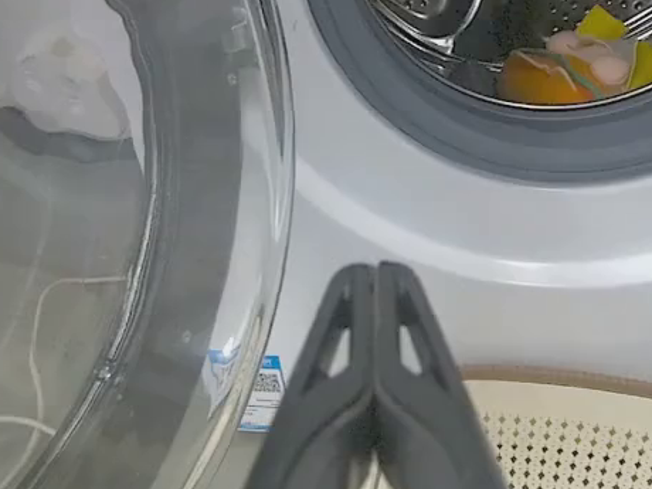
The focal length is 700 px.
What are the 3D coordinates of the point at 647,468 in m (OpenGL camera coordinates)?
(0.265, -0.187, -0.552)

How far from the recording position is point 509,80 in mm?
665

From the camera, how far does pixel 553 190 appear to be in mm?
471

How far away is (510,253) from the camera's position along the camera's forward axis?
19.94 inches

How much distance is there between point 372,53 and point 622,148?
17.7cm

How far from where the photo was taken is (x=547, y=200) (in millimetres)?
476

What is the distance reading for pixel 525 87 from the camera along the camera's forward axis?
25.45 inches

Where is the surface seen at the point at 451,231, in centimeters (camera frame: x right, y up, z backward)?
(9.3, 0.9, -50.6)

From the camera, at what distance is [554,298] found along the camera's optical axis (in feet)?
1.67

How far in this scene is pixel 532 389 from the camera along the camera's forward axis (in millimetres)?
547

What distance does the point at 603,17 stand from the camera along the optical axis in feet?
2.20

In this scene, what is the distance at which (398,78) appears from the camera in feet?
1.46

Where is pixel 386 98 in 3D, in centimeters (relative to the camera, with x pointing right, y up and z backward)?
(4.0, 9.6, -45.5)
